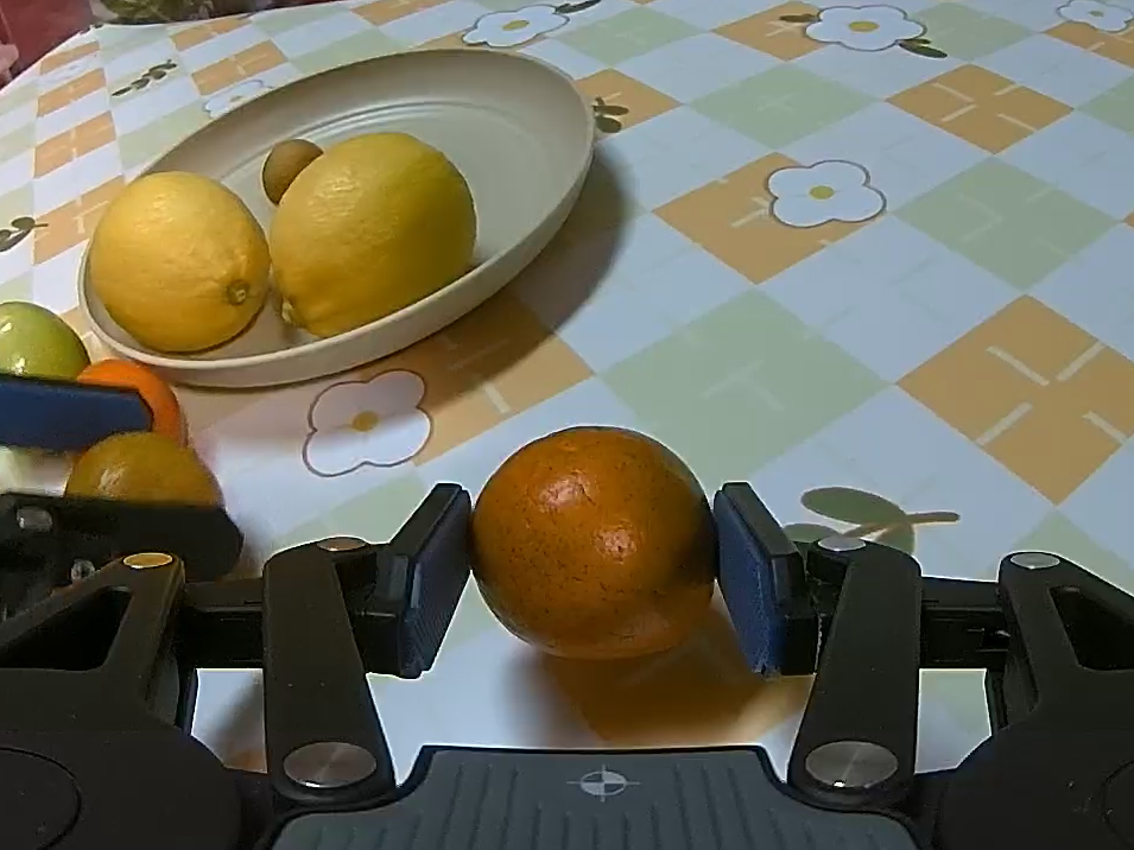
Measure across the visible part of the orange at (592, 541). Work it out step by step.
Physical size ≈ 3.7 cm
Opposite edges: (592, 426), (592, 661)
Size in pixels = 661 - 426 = 235 px
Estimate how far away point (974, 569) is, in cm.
17.5
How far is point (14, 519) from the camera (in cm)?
13.1
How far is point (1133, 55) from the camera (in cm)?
33.7
